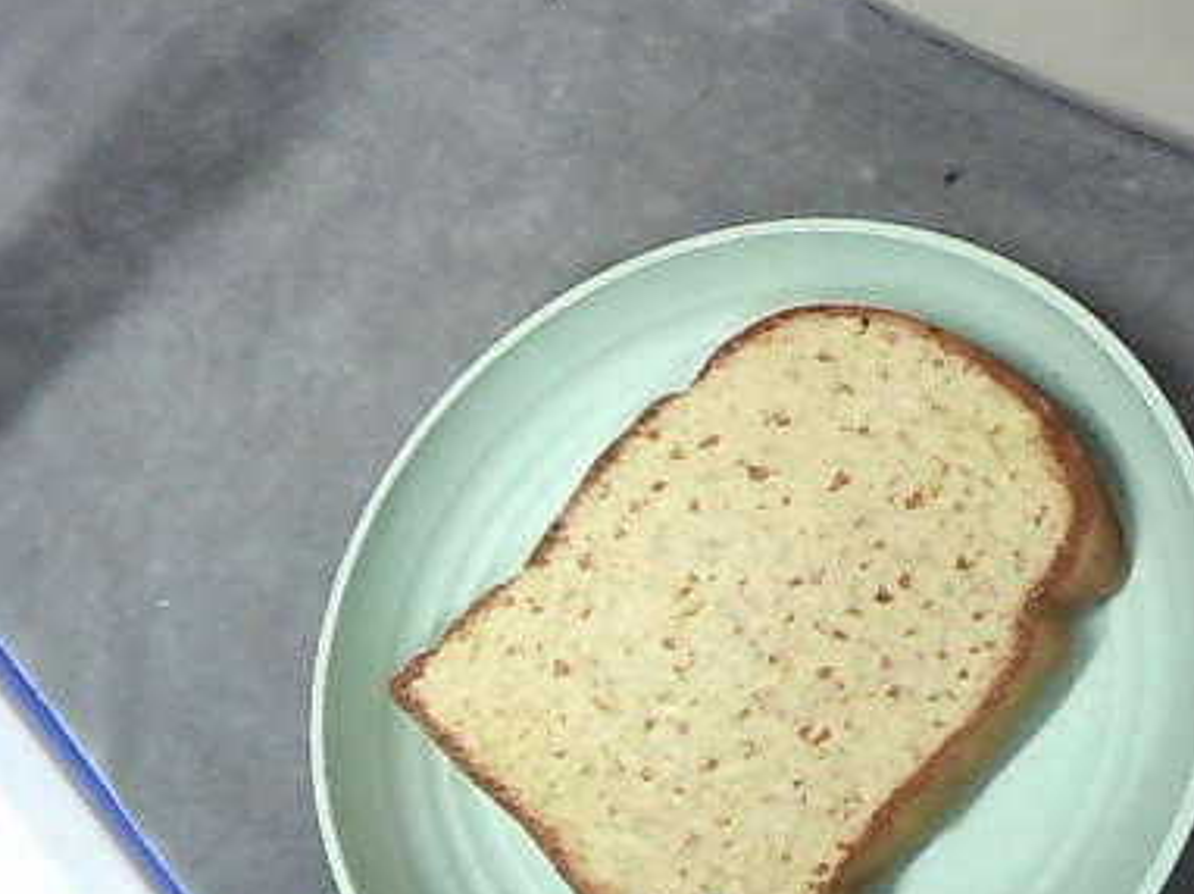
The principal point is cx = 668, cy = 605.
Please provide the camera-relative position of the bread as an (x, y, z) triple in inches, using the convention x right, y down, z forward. 1.0, 0.1, 11.5
